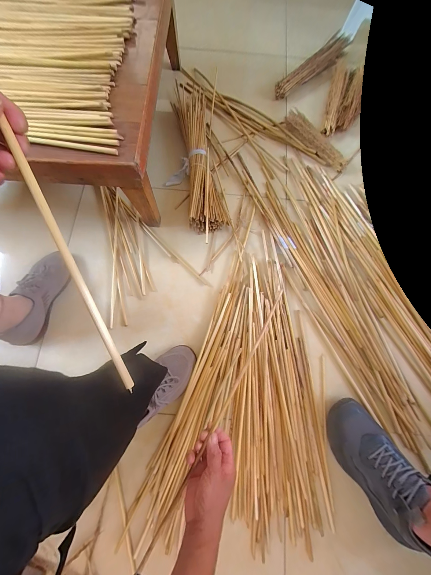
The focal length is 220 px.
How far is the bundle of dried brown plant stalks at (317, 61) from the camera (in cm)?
76.1
